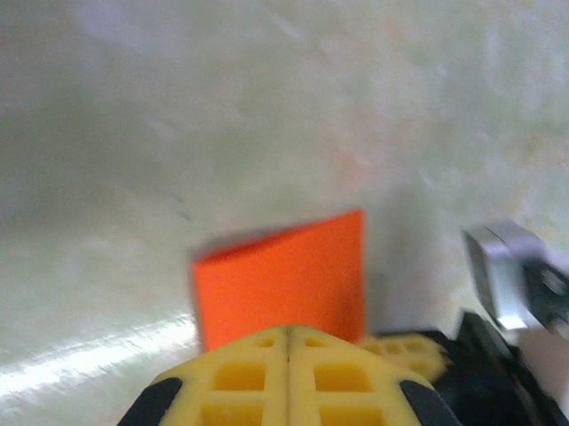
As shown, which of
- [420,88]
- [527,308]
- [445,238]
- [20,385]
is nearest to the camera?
[20,385]

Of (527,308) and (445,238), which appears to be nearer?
(527,308)

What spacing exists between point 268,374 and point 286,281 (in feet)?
0.327

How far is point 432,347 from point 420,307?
63 mm

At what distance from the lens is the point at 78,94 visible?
0.344 feet

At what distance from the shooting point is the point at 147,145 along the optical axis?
0.119 meters

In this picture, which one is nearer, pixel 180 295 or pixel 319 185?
pixel 180 295

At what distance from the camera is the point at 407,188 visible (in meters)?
0.208

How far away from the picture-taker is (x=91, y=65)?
0.345ft

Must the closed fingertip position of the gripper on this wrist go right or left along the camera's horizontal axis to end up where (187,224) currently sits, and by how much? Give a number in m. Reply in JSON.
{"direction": "left", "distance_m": 0.038}

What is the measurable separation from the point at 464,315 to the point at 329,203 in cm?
11.5

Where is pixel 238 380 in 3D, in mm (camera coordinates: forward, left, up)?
(73, 10, -35)

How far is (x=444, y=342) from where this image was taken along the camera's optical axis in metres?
0.187

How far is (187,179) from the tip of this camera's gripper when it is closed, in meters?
0.066

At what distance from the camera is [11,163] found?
9.9cm

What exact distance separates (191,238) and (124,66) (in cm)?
6.4

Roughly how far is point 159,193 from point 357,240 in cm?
11.0

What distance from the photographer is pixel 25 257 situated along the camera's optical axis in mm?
105

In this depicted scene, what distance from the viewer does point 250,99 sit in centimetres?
13.8

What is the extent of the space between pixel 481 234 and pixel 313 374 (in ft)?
0.441

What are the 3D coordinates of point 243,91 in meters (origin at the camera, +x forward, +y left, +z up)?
(0.135, 0.016, 0.047)

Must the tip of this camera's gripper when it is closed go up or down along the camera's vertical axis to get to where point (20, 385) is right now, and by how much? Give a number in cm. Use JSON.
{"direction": "down", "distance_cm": 2.6}

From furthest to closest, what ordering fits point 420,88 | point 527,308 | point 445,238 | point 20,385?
point 445,238 → point 420,88 → point 527,308 → point 20,385

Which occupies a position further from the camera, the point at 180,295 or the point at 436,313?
the point at 436,313

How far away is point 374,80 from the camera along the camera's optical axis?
0.174m

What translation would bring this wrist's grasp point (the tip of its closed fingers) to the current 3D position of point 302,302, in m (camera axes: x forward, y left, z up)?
(0.080, -0.008, -0.015)

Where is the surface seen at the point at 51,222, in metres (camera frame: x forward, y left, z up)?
(0.107, 0.073, -0.003)
